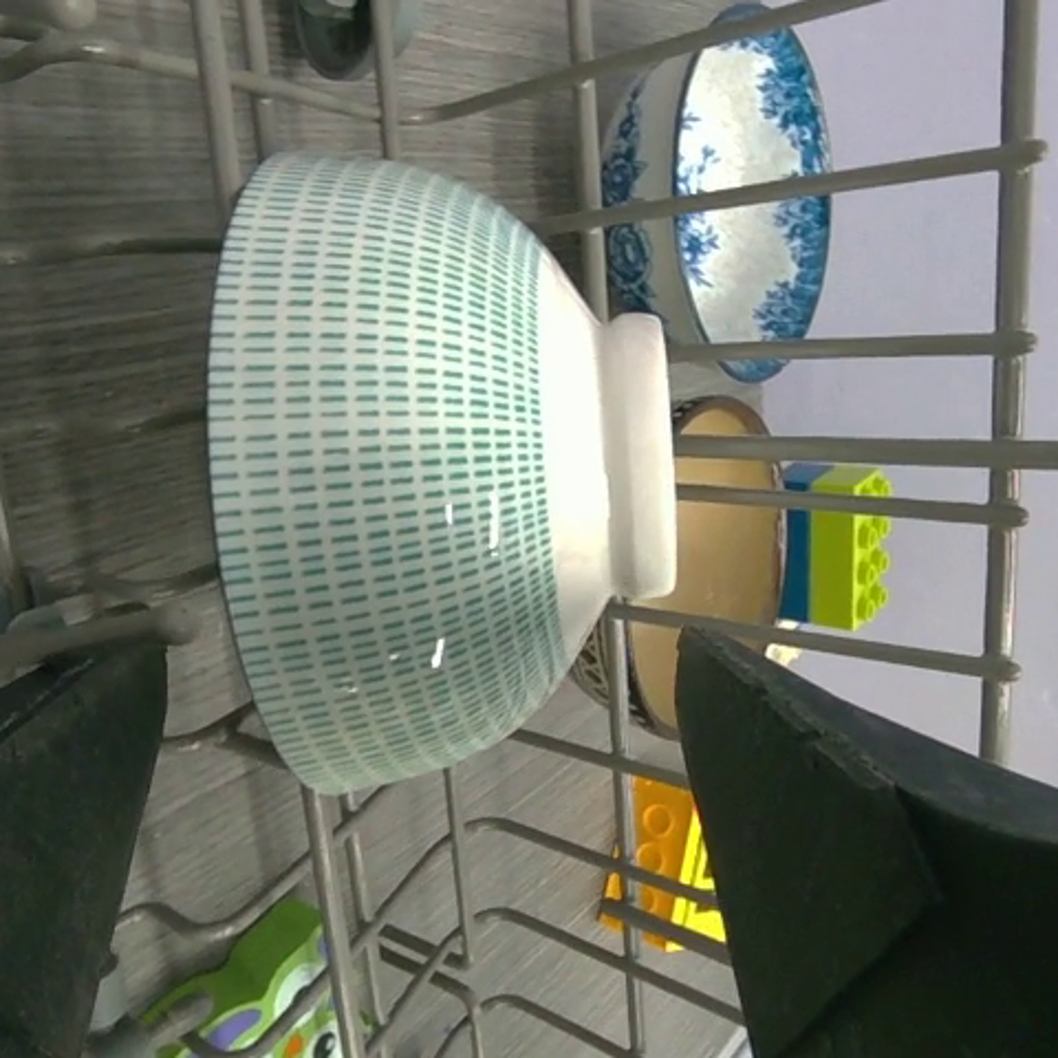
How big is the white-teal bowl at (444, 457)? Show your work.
Physical span ≈ 8.8 cm
Opposite edges: (426, 172), (456, 762)
Apparent span = sqrt((456 - 426)^2 + (762 - 172)^2) = 591 px
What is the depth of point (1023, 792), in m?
0.08
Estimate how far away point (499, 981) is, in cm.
34.7
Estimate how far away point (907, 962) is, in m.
0.08
